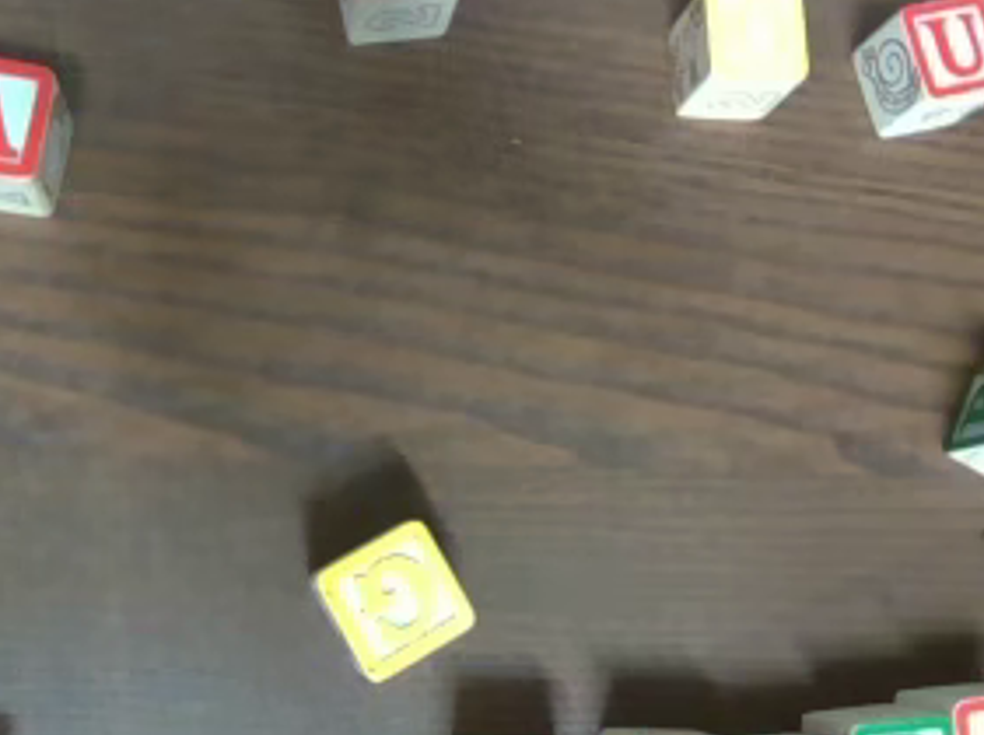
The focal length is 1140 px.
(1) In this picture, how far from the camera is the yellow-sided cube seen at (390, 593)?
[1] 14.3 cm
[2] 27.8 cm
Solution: 2
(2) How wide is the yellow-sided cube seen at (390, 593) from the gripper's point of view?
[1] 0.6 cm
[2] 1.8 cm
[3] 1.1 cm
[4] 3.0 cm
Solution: 4
